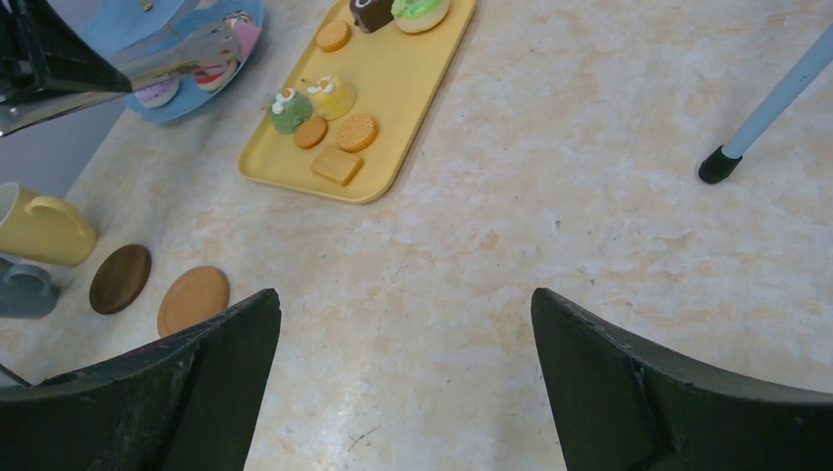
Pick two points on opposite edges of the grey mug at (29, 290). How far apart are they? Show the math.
Actual size ~ 6.8 cm
Edge pixels: (29, 265), (29, 318)
Apparent size = 318 - 265 = 53 px
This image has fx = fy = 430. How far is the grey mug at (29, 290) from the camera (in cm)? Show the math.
Distance = focal length * actual size / apparent size = 430 * 6.8 / 53 = 55.2 cm
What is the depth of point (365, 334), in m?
0.37
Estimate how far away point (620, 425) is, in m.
0.09
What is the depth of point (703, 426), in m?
0.06
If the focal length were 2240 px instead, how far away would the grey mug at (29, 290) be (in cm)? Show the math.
Distance = focal length * actual size / apparent size = 2240 * 6.8 / 53 = 287.4 cm
